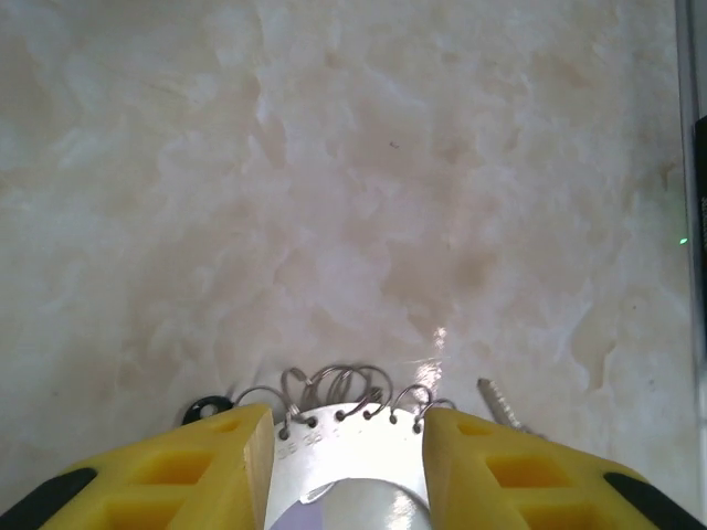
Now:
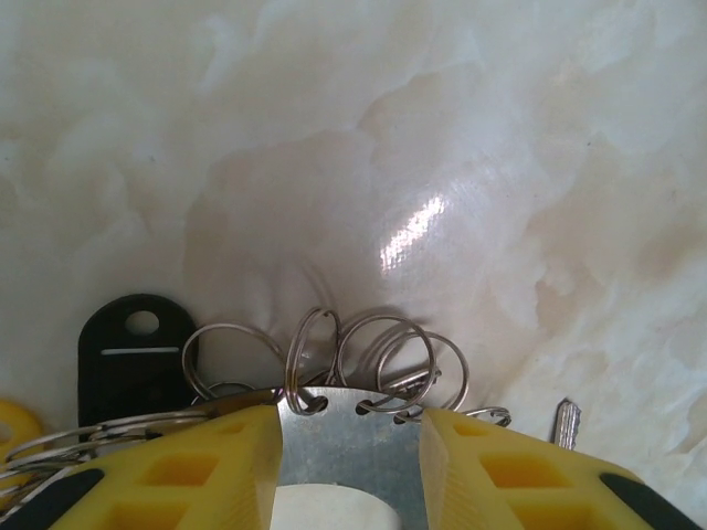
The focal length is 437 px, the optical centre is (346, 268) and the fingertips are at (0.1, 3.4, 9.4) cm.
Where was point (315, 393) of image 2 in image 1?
[308, 415]
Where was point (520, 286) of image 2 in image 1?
[398, 322]
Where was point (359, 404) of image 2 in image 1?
[336, 414]
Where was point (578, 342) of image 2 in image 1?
[458, 340]
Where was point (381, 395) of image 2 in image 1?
[349, 404]
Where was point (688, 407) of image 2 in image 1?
[570, 353]
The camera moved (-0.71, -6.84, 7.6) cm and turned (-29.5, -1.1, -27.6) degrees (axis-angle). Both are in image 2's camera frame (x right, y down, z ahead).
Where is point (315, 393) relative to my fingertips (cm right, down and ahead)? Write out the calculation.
Match in image 1: (308, 415)
Lens distortion: small
Without the rotation = (308, 415) rotated by (29.5, 1.1, 27.6) degrees = (308, 161)
Shift in y = 161 - 393 = -232 px
Pixels from centre = 161 - 268 = -107 px
Depth = (focal length × move down - pixels from centre × move ahead) / shift = (437 × (-6.84) - (-107) × 7.6) / (-232) = (-2989.08 - (-813.2)) / (-232) = -2175.88 / (-232) = 9.4 cm
Right of the camera = (x - centre x) × depth / focal length = (315 - 346) × 9.4 / 437 = -0.7 cm
Down from the camera = (y - centre y) × depth / focal length = (393 - 268) × 9.4 / 437 = 2.7 cm
From the fingertips = (right, down, depth) - fingertips = (-0.7, 2.7, 9.4) - (0.1, 3.4, 9.4) = (-0.8, -0.7, 0.0) cm
Between the fingers? yes
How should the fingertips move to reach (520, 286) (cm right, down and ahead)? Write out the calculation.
Match in image 1: (398, 322)
Lens distortion: small
Without the rotation = (398, 322) rotated by (29.5, 1.1, 27.6) degrees = (433, 119)
Shift in y = 119 - 286 = -167 px
Pixels from centre = 119 - 268 = -149 px
Depth = (focal length × move down - pixels from centre × move ahead) / shift = (437 × (-6.84) - (-149) × 7.6) / (-167) = (-2989.08 - (-1132.4)) / (-167) = -1856.68 / (-167) = 11.1 cm
Right of the camera = (x - centre x) × depth / focal length = (520 - 346) × 11.1 / 437 = 4.4 cm
Down from the camera = (y - centre y) × depth / focal length = (286 - 268) × 11.1 / 437 = 0.5 cm
From the fingertips = (right, down, depth) - fingertips = (4.4, 0.5, 11.1) - (0.1, 3.4, 9.4) = (4.3, -2.9, 1.7) cm
Between the fingers? no
